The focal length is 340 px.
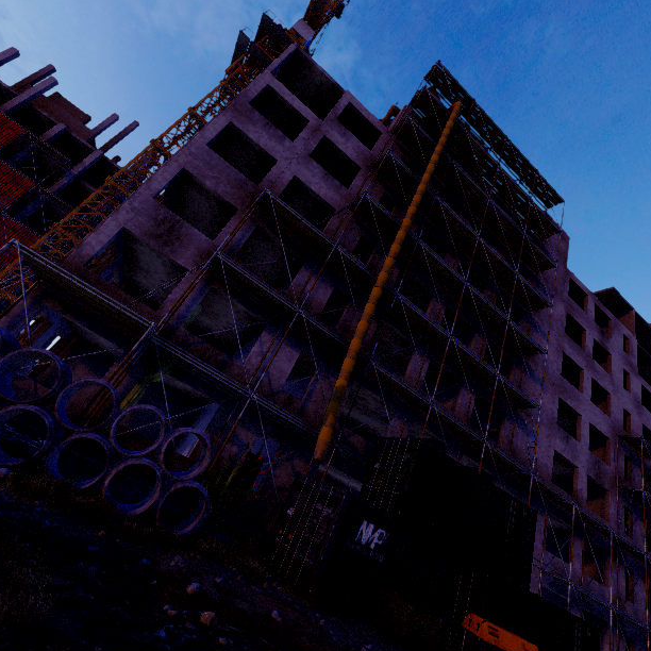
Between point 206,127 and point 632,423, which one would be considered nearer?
point 206,127

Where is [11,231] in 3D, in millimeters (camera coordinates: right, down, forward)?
(-27449, -8255, 29750)

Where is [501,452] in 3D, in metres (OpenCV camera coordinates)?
(9.36, 6.73, 18.12)

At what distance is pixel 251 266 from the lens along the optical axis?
2078 cm

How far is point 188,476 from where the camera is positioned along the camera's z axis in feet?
27.9

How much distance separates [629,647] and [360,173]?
36.2 meters

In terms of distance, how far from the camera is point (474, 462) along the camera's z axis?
19479 millimetres

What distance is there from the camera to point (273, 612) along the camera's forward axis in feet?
21.6

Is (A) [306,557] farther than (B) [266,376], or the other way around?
(B) [266,376]

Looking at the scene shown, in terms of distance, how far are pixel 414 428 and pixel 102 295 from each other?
1732 centimetres

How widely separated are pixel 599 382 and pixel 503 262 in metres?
15.2

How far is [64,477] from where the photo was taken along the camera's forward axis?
8.14 meters

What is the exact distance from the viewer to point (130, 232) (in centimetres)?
1360

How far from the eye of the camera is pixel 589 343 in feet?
95.8

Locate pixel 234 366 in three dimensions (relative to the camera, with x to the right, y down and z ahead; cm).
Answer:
(-377, 169, 1420)

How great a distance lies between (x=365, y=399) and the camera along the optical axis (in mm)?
19847

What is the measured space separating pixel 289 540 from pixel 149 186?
46.9 feet

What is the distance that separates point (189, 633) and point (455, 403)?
1858cm

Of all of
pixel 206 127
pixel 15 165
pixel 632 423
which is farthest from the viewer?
pixel 15 165

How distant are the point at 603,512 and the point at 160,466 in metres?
31.5

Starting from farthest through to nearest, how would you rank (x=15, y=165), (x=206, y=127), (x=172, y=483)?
1. (x=15, y=165)
2. (x=206, y=127)
3. (x=172, y=483)

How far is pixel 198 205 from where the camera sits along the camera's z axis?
17.9m

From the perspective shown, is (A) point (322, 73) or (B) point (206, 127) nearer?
(B) point (206, 127)
